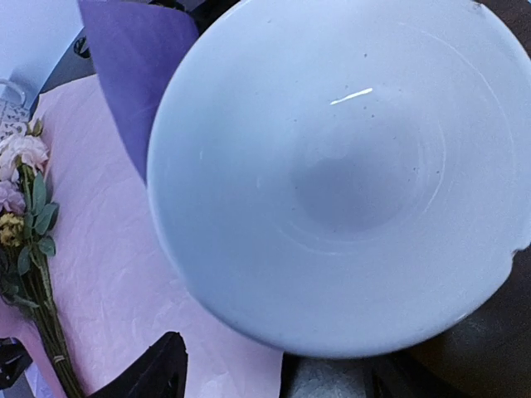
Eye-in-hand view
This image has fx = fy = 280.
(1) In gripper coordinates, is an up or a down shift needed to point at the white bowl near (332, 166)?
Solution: up
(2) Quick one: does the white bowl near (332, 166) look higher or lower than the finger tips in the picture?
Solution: higher
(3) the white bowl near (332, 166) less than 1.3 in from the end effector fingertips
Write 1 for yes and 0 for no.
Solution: 0
